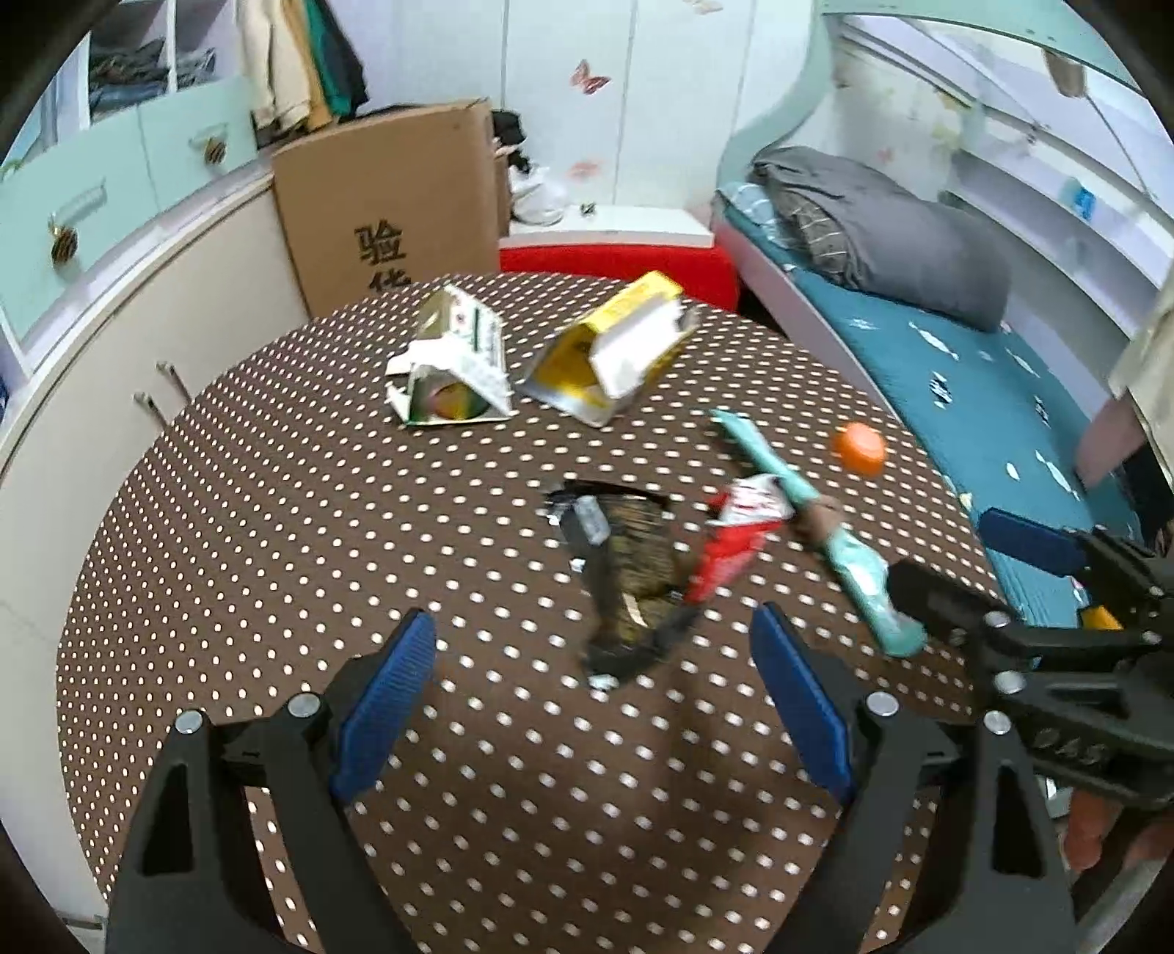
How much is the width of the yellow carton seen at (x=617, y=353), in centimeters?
Roughly 4.6 cm.

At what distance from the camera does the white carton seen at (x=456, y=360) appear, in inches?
I'd say 7.8 in.

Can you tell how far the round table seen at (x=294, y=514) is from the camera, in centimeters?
I'd estimate 18.6 cm.

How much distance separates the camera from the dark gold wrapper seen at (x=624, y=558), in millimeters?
Around 161 mm.

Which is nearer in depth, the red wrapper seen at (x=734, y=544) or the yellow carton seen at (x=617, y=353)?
the red wrapper

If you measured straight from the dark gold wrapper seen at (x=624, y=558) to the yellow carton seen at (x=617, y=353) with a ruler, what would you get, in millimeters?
99 mm

